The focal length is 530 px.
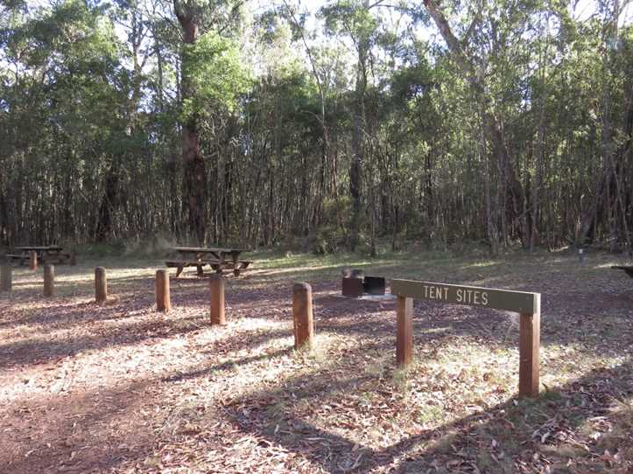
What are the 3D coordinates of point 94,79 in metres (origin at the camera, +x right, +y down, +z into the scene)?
(-6.54, -4.65, 15.91)

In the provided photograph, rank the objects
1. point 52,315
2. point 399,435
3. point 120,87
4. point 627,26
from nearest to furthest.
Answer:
point 399,435
point 52,315
point 627,26
point 120,87

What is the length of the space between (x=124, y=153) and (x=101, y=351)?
45.5 feet

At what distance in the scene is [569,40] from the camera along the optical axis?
40.7ft

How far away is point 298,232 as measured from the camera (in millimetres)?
17943

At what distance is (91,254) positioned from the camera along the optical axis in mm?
17453

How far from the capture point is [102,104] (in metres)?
15.5

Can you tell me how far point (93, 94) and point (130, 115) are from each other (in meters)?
1.24

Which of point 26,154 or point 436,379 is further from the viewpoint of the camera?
point 26,154

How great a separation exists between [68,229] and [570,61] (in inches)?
686

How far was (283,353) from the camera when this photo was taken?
4.66m

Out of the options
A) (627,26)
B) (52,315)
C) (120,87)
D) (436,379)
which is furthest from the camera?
(120,87)

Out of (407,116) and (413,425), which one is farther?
(407,116)

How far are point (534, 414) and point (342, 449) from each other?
1.16 m

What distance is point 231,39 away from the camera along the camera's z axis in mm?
15553

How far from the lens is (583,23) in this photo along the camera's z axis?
40.8ft

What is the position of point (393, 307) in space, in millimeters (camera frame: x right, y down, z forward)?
(989, 904, 6775)

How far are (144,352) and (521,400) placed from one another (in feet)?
11.1

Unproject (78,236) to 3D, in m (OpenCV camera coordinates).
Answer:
(-8.76, -0.02, 19.92)

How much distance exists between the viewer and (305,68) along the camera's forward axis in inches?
697

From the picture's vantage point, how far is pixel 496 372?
3882 millimetres

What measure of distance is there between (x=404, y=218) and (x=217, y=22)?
902 cm
